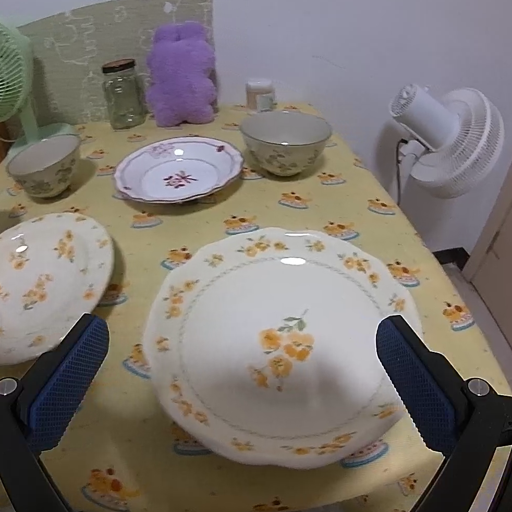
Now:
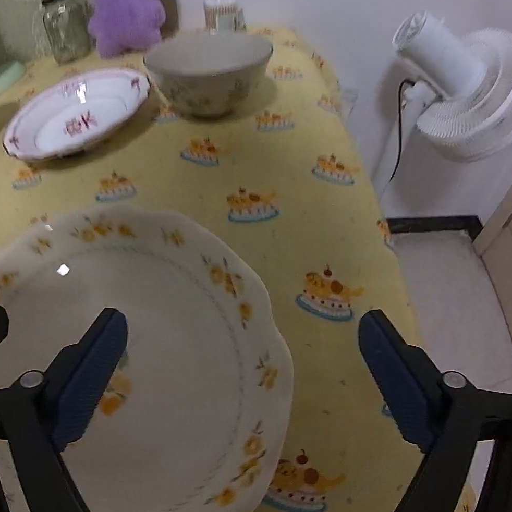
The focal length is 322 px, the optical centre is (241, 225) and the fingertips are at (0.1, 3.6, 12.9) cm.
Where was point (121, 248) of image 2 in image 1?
[277, 259]
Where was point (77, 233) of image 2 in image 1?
[243, 250]
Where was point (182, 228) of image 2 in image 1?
[322, 239]
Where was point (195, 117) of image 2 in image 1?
[276, 176]
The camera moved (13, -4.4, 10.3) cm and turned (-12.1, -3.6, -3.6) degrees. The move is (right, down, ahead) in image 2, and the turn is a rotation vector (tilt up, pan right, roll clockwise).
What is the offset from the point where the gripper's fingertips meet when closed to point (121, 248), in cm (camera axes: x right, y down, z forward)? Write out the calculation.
Same point in image 1: (277, 259)
Lens distortion: small
Corrected for the turn = (277, 259) rotated by (12.1, 3.6, 3.6) degrees = (298, 194)
Shift in x = 298 - 121 = 177 px
Pixels from centre = 298 - 241 = 57 px
Depth = (focal length * move right - pixels from centre * move ahead) / shift = (322 * 13 - 57 * 10.3) / 177 = (4186 - 587.1) / 177 = 3598.9 / 177 = 20.3 cm
Right of the camera: about -8.0 cm
Down from the camera: about 1.6 cm
From the fingertips = (right, down, depth) - fingertips = (-8.0, 1.6, 20.3) - (0.1, 3.6, 12.9) = (-8.1, -2.0, 7.4) cm
Between the fingers? no
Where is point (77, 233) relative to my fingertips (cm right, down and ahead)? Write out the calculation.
Same point in image 1: (243, 250)
Lens distortion: too large to triangulate
Estimated depth: about 19.4 cm
Right of the camera: about -10.9 cm
Down from the camera: about 0.6 cm
From the fingertips = (right, down, depth) - fingertips = (-10.9, 0.6, 19.4) - (0.1, 3.6, 12.9) = (-11.0, -3.0, 6.5) cm
Between the fingers? no
